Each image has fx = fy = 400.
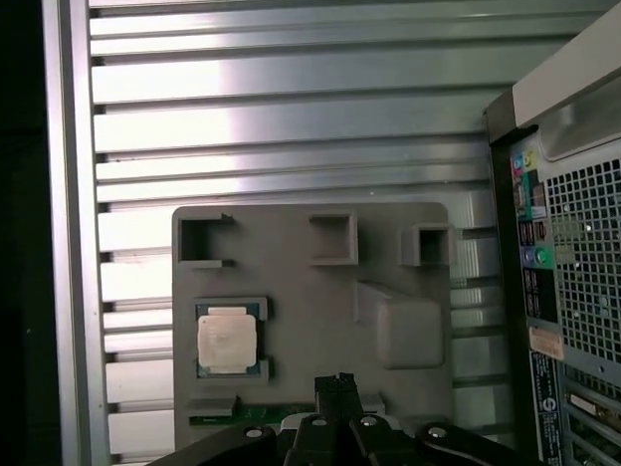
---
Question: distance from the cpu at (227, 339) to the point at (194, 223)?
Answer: I get 90 mm.

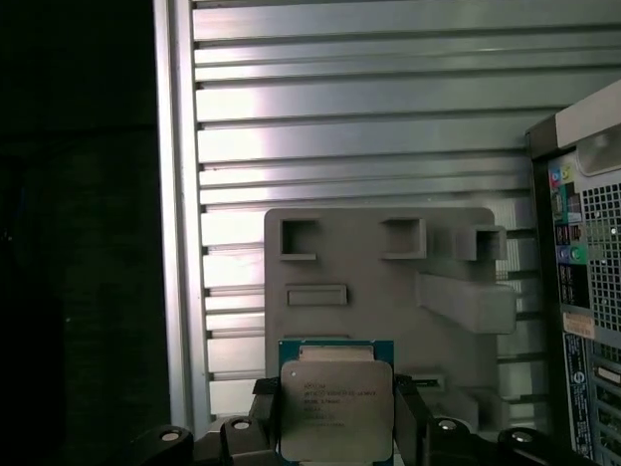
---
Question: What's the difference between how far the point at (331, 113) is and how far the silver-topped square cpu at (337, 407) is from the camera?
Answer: My estimate is 235 mm.

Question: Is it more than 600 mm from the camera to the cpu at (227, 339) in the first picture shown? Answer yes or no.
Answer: no

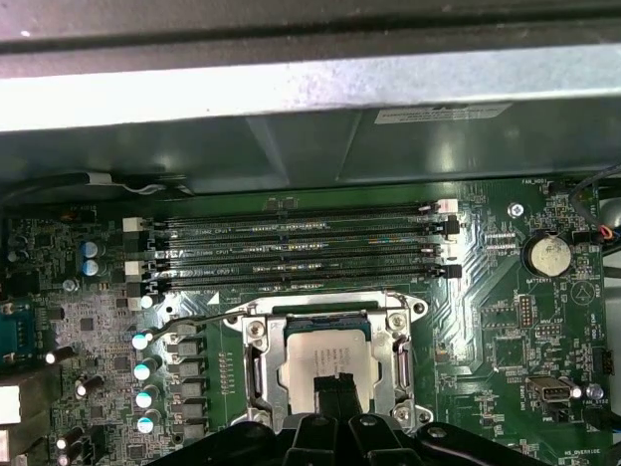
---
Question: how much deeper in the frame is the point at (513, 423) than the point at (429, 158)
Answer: Looks like 48 mm.

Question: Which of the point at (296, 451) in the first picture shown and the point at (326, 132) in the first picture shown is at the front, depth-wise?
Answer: The point at (296, 451) in the first picture shown is closest.

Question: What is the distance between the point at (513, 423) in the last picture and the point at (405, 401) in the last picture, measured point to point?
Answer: 58 mm or so.

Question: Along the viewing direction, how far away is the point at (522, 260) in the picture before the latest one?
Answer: Roughly 378 mm.

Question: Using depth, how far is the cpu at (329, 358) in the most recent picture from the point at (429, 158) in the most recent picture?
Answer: My estimate is 104 mm.

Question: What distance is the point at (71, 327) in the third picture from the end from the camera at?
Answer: About 310 mm.

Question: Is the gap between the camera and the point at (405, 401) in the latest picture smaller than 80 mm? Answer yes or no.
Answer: no

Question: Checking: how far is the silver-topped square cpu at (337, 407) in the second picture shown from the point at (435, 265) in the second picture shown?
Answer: Roughly 251 mm.

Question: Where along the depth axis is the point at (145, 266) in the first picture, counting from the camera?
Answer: About 314 mm from the camera.

